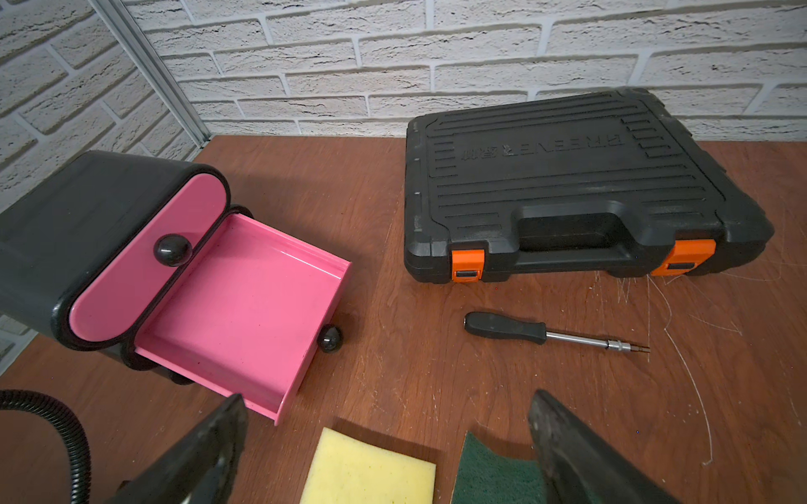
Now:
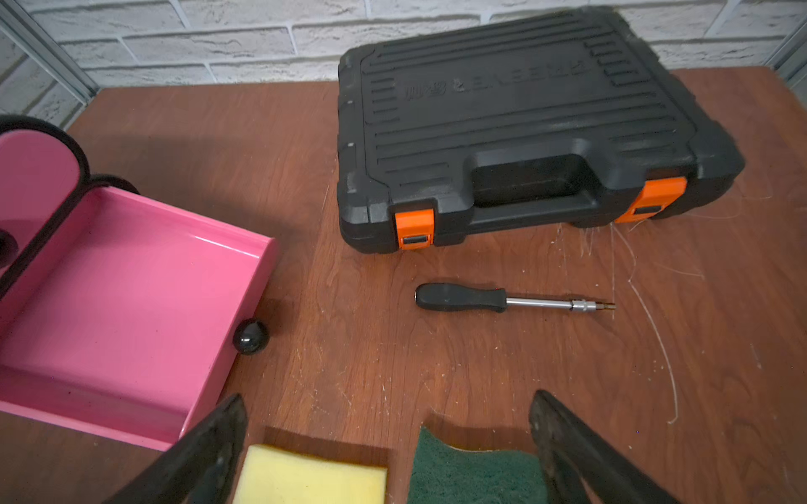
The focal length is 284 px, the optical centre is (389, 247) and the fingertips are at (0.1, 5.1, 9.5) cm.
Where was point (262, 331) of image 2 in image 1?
[339, 335]
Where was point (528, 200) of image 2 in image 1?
[567, 249]
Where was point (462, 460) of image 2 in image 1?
[504, 464]
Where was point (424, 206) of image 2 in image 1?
[477, 246]
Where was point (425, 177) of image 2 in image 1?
[479, 223]
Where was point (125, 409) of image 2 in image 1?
[235, 381]
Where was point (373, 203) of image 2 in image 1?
[435, 240]
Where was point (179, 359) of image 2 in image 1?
[274, 349]
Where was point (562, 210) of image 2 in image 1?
[599, 260]
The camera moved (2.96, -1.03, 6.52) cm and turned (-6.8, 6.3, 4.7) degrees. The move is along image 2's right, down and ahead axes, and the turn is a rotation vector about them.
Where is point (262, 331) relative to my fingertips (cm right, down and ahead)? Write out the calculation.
Match in image 1: (339, 335)
Lens distortion: small
Corrected for the turn = (339, 335) rotated by (6.8, -6.3, -4.7) degrees = (314, 306)
Parallax in x = 314 − 262 = 52 px
Pixels from centre = 314 − 389 = -75 px
Depth = (focal length × move right − pixels from centre × move ahead) / parallax = (284 × 2.96 − (-75) × 6.52) / 52 = (840.64 − (-489)) / 52 = 1329.64 / 52 = 25.6 cm
Right of the camera ≈ -11.5 cm
Down from the camera ≈ 7.1 cm
Offset = (right, down, depth) − fingertips = (-11.5, 7.1, 25.6) − (0.1, 5.1, 9.5) = (-11.6, 2.0, 16.1) cm
Is that point where the fingertips would close? no
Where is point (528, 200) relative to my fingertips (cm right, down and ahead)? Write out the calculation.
Match in image 1: (567, 249)
Lens distortion: small
Corrected for the turn = (567, 249) rotated by (6.8, -6.3, -4.7) degrees = (526, 203)
Parallax in y = 203 − 200 = 3 px, too small to triangulate
Estimated depth ≈ 29.4 cm
Right of the camera ≈ 14.5 cm
Down from the camera ≈ -4.6 cm
Offset = (right, down, depth) − fingertips = (14.5, -4.6, 29.4) − (0.1, 5.1, 9.5) = (14.4, -9.7, 19.9) cm
Is that point where the fingertips would close? no
